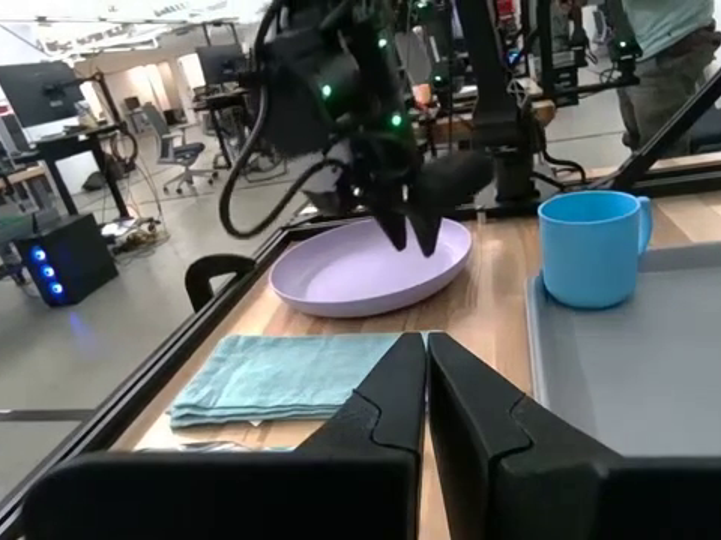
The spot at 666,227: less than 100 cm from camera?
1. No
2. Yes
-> 2
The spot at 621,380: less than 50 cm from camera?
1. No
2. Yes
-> 2
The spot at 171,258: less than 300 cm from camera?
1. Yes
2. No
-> 2
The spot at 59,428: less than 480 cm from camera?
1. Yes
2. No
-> 1
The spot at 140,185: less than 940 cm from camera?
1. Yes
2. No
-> 1
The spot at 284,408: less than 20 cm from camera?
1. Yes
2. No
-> 2
